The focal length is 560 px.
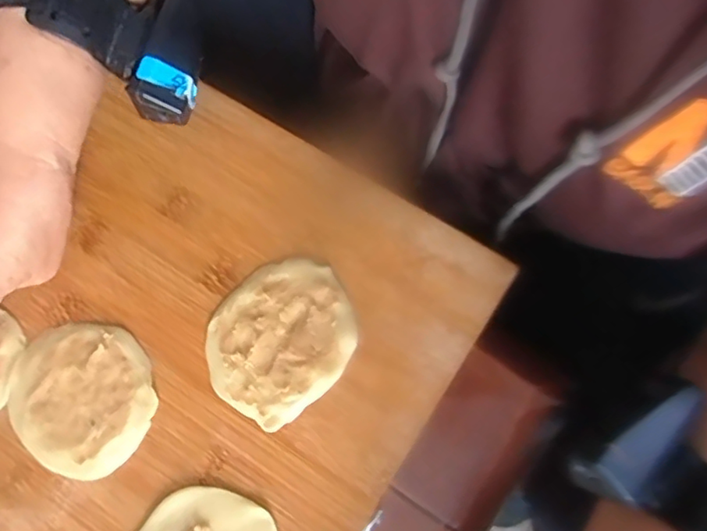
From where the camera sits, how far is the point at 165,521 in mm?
292

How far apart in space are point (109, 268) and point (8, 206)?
0.218 ft

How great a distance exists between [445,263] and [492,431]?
0.101 meters

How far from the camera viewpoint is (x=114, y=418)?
304 mm

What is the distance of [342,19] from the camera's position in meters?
0.299

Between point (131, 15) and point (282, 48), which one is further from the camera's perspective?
point (282, 48)

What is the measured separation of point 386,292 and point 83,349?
0.171 m

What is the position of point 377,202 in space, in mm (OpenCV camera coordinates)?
(14, -37, 333)

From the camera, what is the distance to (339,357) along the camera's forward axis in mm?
308

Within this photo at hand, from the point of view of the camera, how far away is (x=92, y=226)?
1.090 feet

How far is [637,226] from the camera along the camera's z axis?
280mm

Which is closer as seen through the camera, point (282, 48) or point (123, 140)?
point (123, 140)

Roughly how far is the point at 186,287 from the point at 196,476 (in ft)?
0.338

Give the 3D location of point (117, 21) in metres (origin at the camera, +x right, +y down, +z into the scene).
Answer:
(-0.124, -0.128, 0.296)

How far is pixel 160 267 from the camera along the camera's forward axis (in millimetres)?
327

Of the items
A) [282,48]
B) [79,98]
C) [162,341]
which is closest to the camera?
[79,98]

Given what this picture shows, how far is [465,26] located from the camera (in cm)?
25.4

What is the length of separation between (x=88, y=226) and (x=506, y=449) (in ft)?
0.898

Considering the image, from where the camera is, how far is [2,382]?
309 mm

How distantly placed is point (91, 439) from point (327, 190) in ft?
0.619

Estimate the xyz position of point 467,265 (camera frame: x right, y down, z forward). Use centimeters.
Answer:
(6.4, 0.0, 31.9)

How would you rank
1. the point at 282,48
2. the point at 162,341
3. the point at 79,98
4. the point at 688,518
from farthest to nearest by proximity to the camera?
the point at 282,48
the point at 162,341
the point at 79,98
the point at 688,518
